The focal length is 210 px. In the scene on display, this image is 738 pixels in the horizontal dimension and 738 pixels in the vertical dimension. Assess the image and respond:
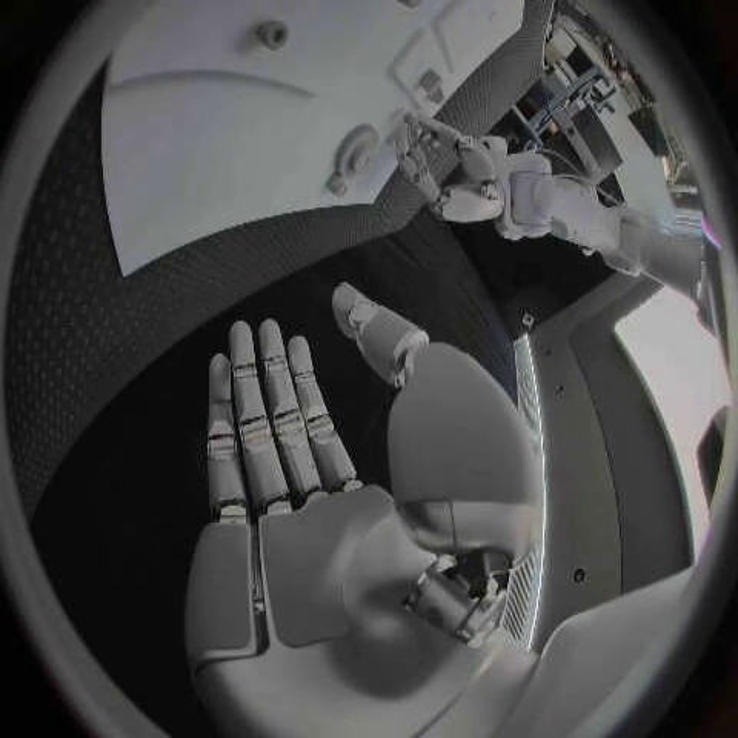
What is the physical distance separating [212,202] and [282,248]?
0.149 metres

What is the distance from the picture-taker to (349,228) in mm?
390

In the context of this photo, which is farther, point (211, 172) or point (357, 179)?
point (357, 179)

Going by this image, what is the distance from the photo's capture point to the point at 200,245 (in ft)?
0.469

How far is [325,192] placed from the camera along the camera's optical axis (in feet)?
0.755

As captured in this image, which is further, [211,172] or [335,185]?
[335,185]

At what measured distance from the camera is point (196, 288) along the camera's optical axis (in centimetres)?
17.3

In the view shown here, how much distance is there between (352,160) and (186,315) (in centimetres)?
24.4

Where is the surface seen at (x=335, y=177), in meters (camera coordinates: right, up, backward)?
(-0.035, 0.187, -0.210)

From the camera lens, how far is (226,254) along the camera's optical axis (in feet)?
0.599

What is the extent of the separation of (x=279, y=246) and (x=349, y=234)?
0.685ft

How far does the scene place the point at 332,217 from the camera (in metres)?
0.308

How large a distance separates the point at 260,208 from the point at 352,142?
115 mm

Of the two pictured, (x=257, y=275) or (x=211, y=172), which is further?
(x=257, y=275)

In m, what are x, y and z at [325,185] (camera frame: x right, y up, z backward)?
(-0.049, 0.183, -0.217)

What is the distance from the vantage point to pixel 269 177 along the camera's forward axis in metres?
0.148

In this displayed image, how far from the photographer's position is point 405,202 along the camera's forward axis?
502 mm
